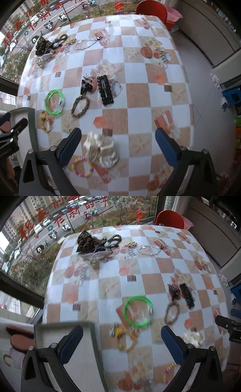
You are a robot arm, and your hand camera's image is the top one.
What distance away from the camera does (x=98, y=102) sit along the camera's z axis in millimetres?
240

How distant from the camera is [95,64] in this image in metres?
0.260

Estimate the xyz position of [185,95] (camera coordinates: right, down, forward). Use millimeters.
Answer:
(206, -21, 227)

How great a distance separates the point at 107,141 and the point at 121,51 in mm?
263

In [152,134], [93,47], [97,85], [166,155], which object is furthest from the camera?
[93,47]

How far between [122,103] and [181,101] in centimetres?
17.4

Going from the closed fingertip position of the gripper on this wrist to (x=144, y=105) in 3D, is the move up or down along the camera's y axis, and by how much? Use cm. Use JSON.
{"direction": "up", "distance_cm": 2.8}

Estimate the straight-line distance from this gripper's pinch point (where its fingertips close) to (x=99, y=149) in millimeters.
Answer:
105

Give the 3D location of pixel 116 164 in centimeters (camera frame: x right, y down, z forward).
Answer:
(-0.3, 16.7, 21.1)

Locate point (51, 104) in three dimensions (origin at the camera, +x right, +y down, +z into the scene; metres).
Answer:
(-0.215, 0.003, 0.243)

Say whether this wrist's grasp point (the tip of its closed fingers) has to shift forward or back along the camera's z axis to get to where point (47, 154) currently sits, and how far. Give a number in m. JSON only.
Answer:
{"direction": "back", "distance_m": 0.077}

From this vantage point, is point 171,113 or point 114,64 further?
point 114,64

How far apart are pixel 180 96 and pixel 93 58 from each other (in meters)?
0.290

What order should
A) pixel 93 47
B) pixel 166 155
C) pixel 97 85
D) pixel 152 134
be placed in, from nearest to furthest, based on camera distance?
pixel 166 155
pixel 152 134
pixel 97 85
pixel 93 47

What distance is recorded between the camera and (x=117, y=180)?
7.90 inches

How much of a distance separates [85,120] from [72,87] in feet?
0.341

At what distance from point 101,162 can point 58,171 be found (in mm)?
183

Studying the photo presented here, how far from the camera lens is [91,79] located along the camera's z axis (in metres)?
0.251

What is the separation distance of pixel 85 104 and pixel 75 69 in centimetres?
12.1

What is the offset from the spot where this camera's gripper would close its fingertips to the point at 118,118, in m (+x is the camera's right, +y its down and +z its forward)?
(0.000, 0.004, 0.103)

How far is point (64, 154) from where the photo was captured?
63 millimetres

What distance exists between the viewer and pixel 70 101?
9.57 inches

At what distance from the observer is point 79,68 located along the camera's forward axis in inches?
10.20

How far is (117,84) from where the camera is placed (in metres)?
0.246

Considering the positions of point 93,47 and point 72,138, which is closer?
point 72,138

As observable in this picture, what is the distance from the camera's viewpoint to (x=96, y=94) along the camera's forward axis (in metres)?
0.244
